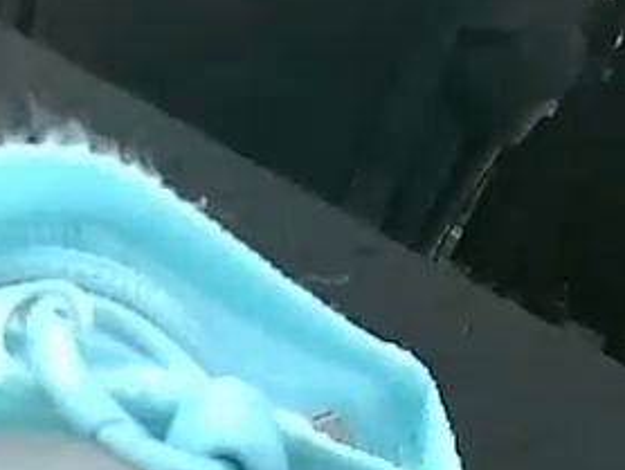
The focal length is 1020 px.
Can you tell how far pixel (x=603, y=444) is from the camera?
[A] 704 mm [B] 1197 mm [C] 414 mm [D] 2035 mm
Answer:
C
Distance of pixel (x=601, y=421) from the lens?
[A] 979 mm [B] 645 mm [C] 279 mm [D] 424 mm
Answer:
D
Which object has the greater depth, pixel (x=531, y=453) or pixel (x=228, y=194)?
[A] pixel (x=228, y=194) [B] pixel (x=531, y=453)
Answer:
A
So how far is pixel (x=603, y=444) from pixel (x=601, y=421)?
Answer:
13 mm
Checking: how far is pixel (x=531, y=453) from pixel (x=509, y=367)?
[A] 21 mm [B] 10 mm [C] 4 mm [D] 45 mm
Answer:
D
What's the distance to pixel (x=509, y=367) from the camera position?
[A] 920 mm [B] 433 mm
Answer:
B
